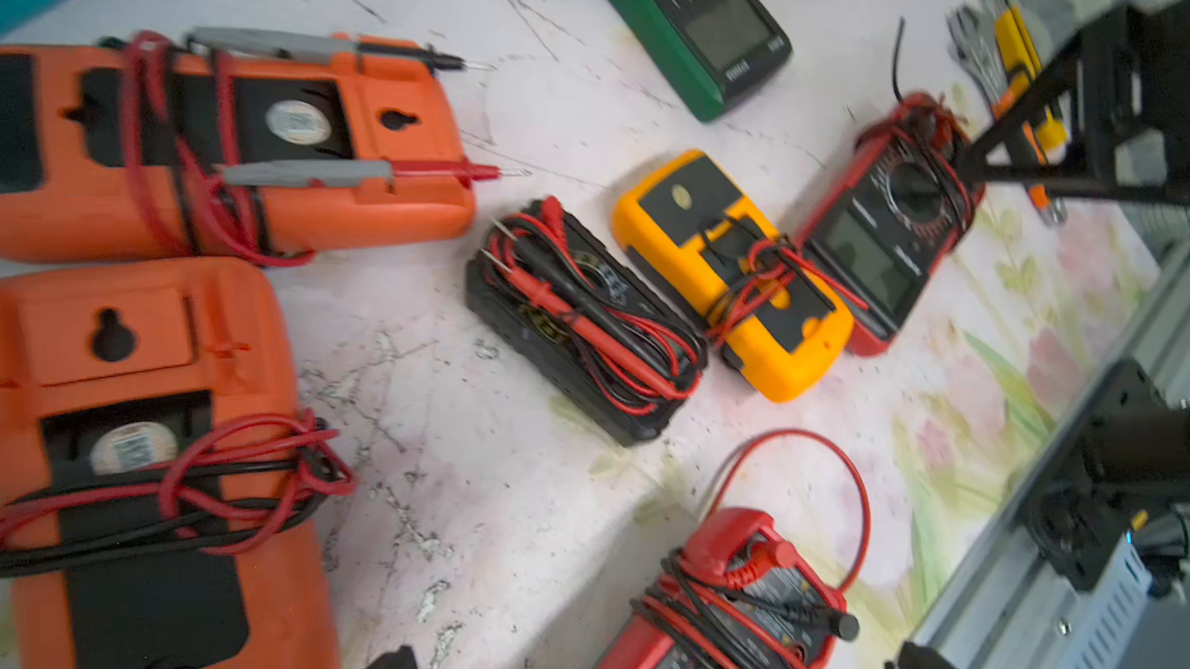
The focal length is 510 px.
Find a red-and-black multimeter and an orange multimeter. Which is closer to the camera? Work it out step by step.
Red-and-black multimeter: at (894, 216), depth ≈ 32.9 cm
Orange multimeter: at (178, 648), depth ≈ 16.1 cm
Comparison: 16.1 < 32.9
Closer to the camera: orange multimeter
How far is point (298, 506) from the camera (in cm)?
17.8
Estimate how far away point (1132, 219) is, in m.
0.524
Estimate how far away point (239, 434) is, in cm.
17.5
